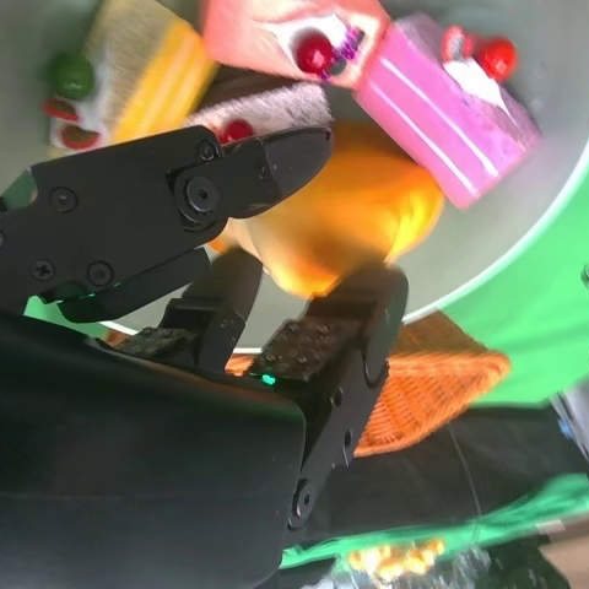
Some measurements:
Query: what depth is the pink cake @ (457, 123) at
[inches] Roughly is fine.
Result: Around 7 inches
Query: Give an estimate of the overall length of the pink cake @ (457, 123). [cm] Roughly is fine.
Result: Around 7 centimeters
